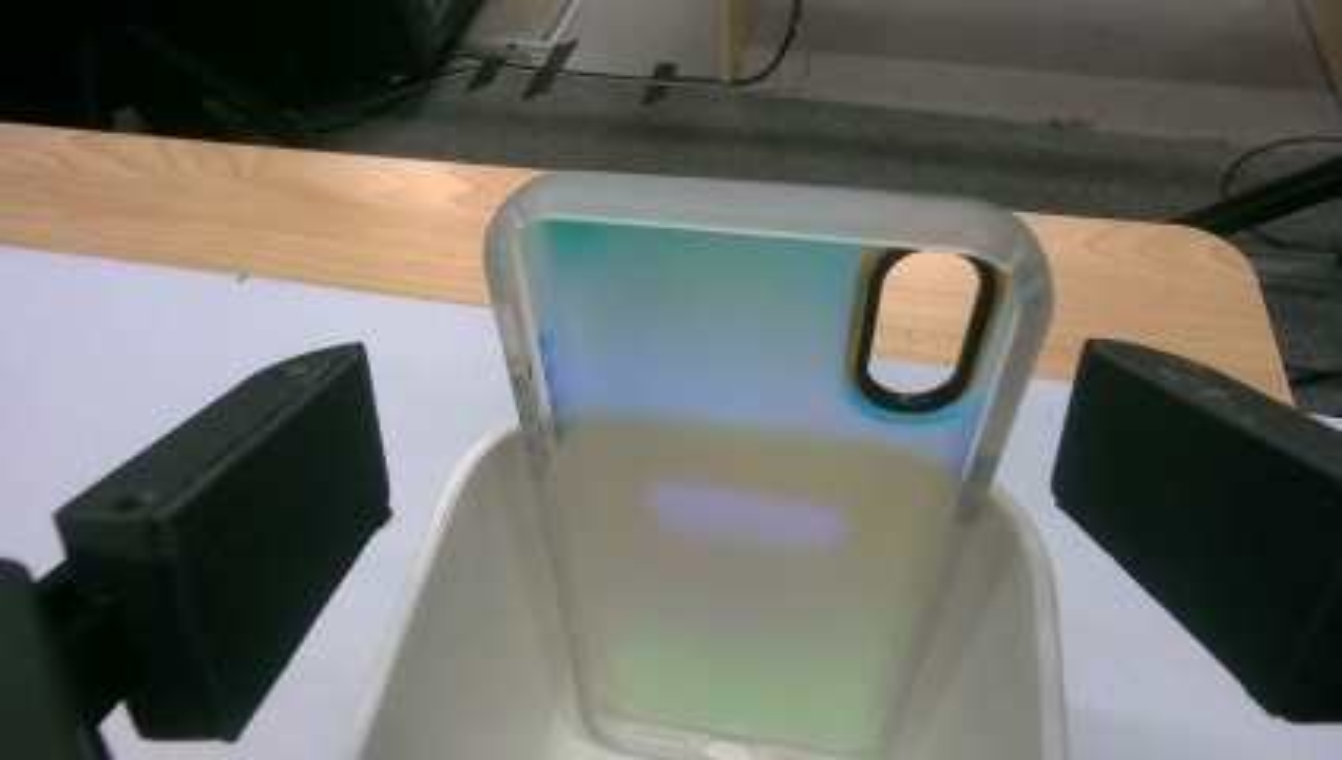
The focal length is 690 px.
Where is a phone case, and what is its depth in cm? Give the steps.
Pixel: (761, 482)
Edges: (528, 460), (987, 484)
Span in pixels = √((987 - 528)² + (484 - 460)²) = 460 px
Actual span ≈ 7.6 cm
Distance from the camera = focal length × actual span / span in pixels = 690 × 7.6 / 460 = 11.4 cm
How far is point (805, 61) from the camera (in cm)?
142.7
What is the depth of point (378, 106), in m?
1.43
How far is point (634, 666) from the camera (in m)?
0.16
